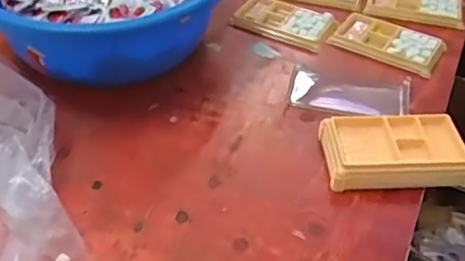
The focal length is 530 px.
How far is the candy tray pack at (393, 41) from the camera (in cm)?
69.9
